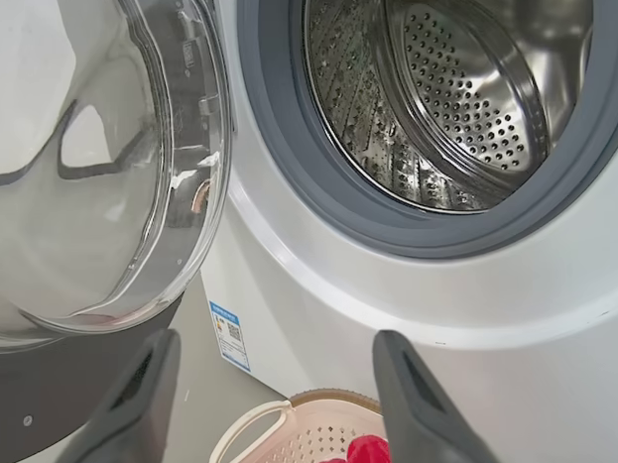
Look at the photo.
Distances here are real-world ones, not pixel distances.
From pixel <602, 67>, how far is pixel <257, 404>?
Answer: 60.8 centimetres
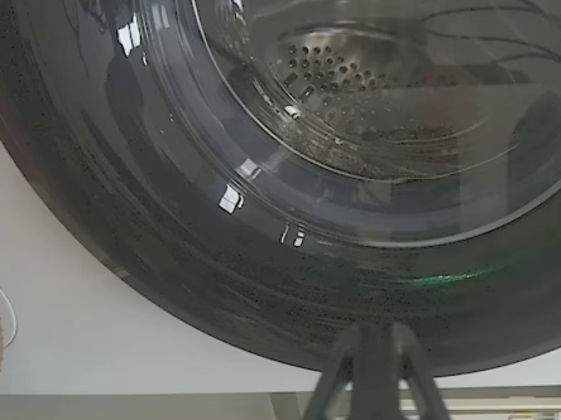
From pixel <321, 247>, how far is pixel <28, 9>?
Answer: 24.5 centimetres
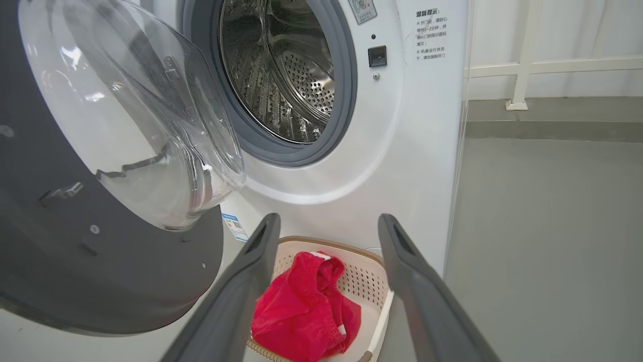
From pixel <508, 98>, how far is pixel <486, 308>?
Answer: 104.0 centimetres
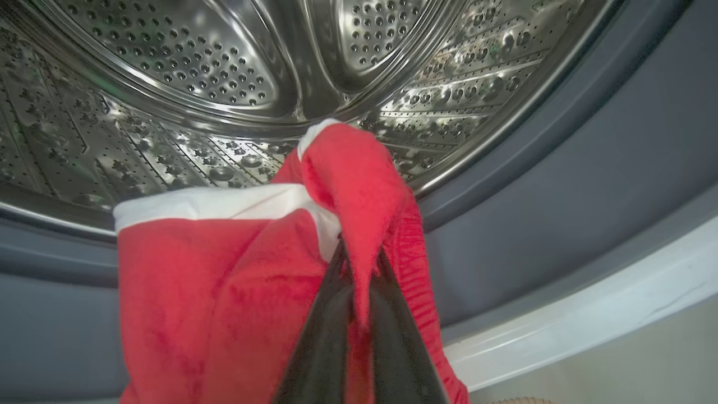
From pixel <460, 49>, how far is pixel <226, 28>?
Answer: 29.8 centimetres
